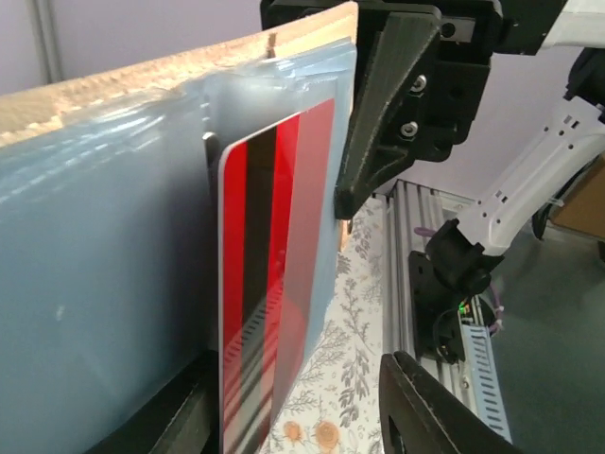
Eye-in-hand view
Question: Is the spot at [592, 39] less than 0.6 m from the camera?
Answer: Yes

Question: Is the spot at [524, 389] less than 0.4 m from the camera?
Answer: No

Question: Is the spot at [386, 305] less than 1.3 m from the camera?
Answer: Yes

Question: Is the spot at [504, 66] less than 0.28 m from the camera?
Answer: No

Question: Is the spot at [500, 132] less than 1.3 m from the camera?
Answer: Yes

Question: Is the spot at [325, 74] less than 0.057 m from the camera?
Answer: No

